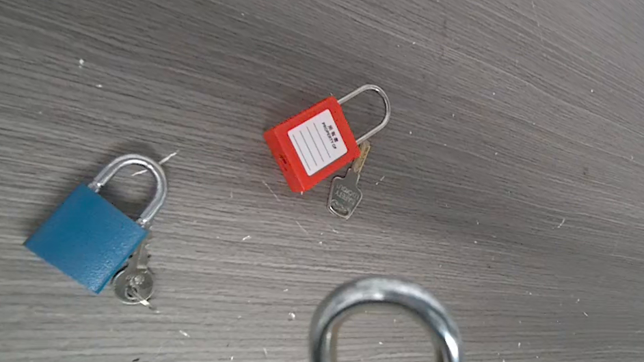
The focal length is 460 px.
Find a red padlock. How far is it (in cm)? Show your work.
Location: (312, 143)
Edges: (317, 103), (349, 162)
Span in pixels = sqrt((349 - 317)**2 + (162 - 103)**2) = 67 px
Physical span ~ 3.8 cm
Depth = focal length * physical span / span in pixels = 460 * 3.8 / 67 = 26.1 cm
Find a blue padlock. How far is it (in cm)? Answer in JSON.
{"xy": [89, 240], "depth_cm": 21.4}
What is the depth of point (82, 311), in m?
0.223
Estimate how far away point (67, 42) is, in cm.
22.4
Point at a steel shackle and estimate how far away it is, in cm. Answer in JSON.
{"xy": [372, 291], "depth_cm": 8.6}
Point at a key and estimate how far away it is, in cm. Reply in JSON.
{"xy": [344, 191], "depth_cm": 30.4}
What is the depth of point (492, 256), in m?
0.379
